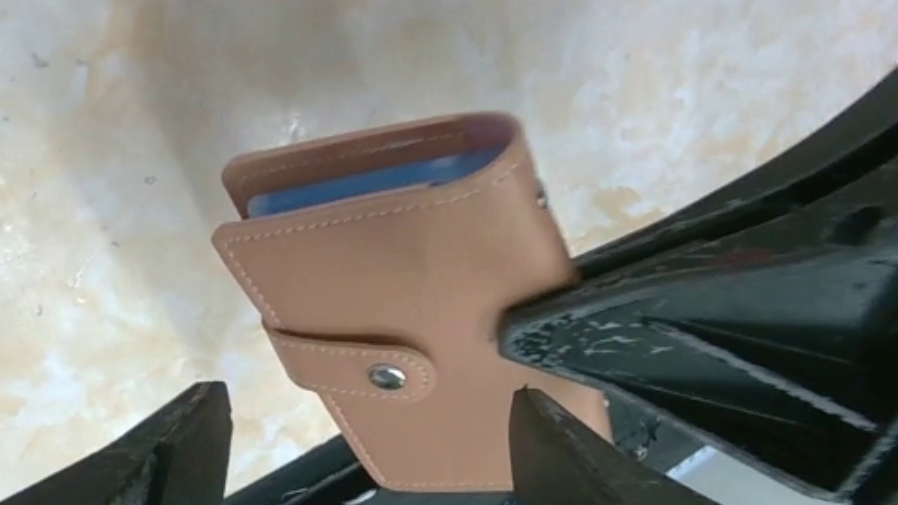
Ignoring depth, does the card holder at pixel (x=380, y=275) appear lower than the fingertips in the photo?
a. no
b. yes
a
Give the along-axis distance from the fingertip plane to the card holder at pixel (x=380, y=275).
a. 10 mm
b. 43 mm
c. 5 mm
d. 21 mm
b
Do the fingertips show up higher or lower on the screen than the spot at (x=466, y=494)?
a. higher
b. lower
a
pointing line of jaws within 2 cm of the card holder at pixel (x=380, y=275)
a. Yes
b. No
a
